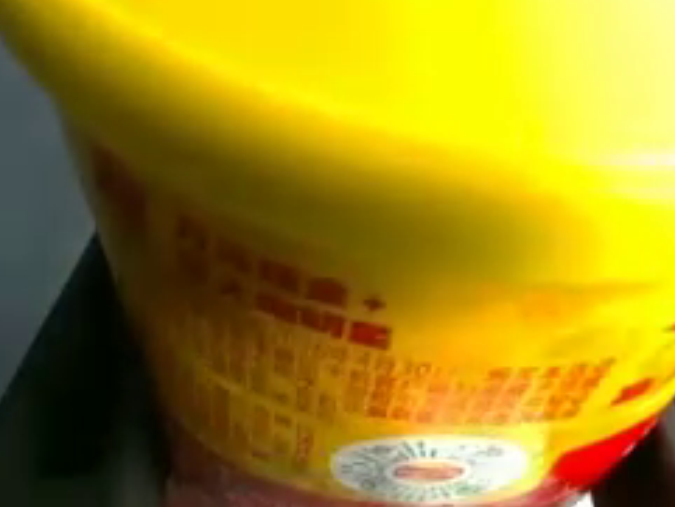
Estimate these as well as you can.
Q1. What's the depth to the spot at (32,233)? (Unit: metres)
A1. Approx. 0.286 meters.

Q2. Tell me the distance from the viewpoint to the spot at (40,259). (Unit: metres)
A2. Approx. 0.282 meters.

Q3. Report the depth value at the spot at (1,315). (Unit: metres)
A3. Approx. 0.270 meters.

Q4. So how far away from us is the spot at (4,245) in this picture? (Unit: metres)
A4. Approx. 0.282 meters.

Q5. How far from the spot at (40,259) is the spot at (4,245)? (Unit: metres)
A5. Approx. 0.012 meters.

